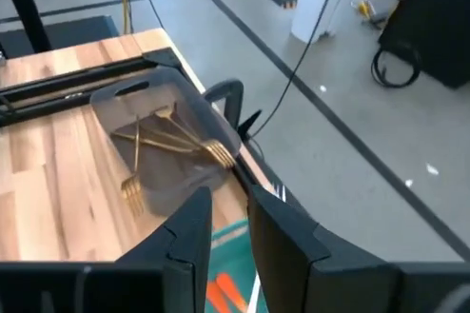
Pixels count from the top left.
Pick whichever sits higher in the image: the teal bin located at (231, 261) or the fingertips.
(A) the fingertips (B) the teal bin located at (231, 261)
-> (A)
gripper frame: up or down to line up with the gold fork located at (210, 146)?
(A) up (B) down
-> (B)
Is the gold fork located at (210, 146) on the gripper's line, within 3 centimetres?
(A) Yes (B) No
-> (B)
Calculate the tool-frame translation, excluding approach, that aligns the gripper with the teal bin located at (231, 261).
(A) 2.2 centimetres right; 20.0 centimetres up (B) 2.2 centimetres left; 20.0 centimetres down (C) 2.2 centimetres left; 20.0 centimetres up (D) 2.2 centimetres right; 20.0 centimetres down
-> (D)
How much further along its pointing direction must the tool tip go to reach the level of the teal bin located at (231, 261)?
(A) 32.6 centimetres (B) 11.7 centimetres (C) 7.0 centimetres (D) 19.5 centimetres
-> (D)
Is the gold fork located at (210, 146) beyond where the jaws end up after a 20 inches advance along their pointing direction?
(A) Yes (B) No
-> (B)
